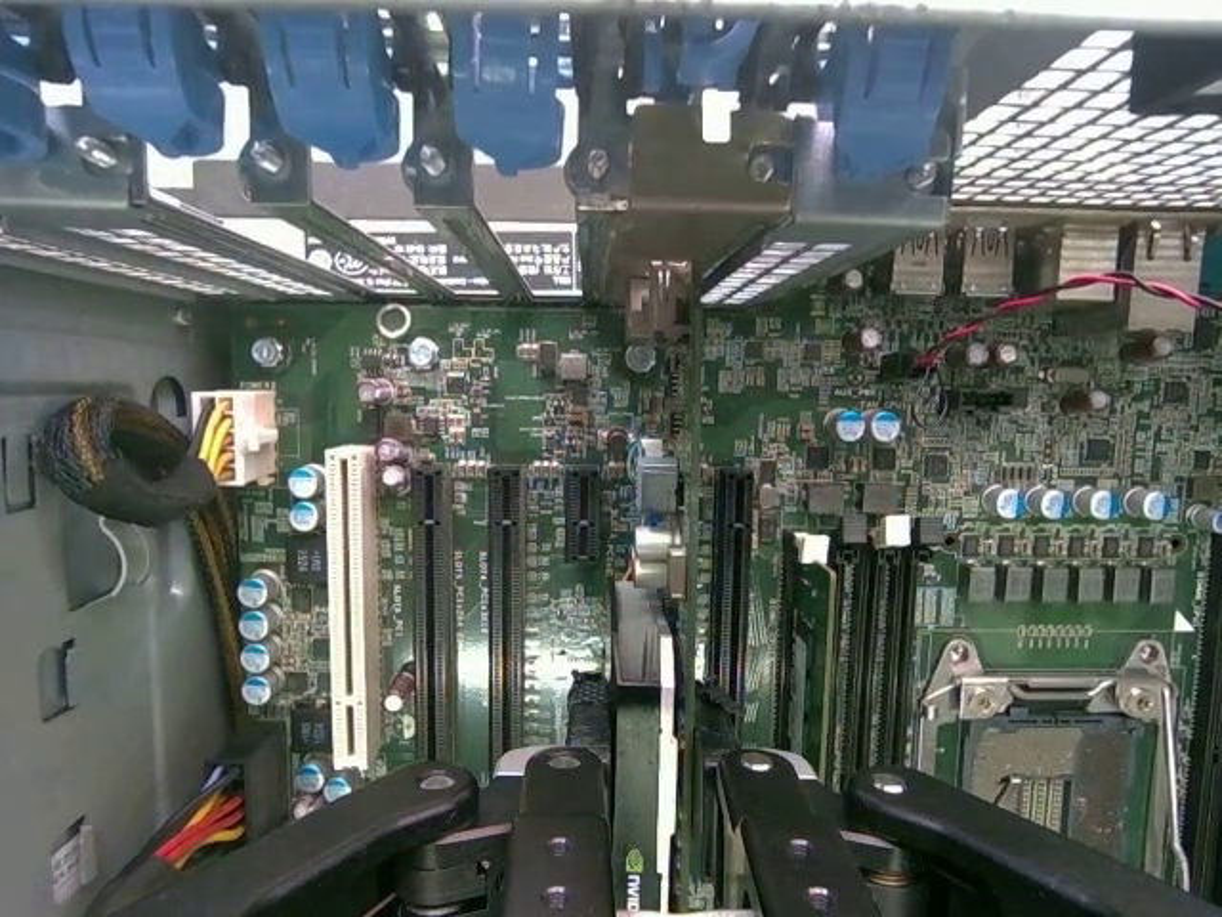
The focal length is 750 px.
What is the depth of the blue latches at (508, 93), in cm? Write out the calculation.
Real size ≈ 1.1 cm
Endpoints: (452, 96), (557, 91)
Size in pixels = sqrt((557 - 452)^2 + (96 - 91)^2) = 105 px
Distance from the camera = focal length * real size / size in pixels = 750 * 1.1 / 105 = 7.9 cm
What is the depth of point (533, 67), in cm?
8.1
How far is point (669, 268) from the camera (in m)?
0.137
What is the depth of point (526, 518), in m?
0.208
